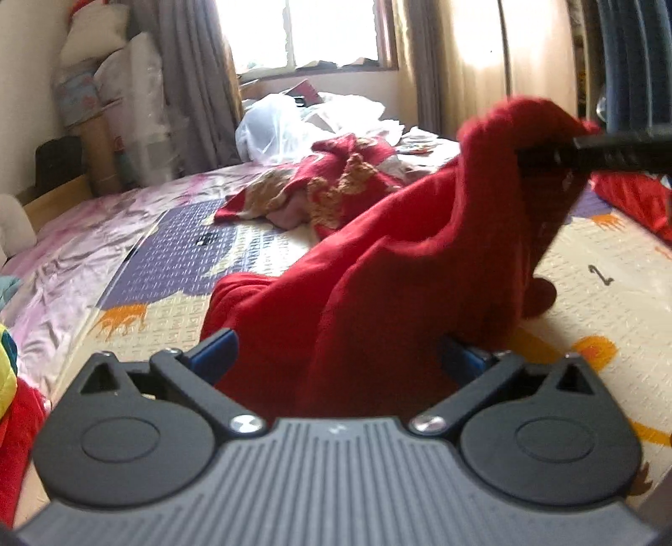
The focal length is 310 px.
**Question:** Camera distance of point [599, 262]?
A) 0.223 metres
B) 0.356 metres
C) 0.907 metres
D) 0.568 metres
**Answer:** B)

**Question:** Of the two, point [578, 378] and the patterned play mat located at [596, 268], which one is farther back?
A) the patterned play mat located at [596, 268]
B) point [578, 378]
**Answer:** A)

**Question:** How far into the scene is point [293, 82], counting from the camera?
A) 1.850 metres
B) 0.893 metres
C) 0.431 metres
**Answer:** A)

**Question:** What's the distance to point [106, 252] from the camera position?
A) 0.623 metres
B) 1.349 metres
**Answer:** A)

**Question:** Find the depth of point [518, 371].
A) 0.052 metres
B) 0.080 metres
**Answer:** B)

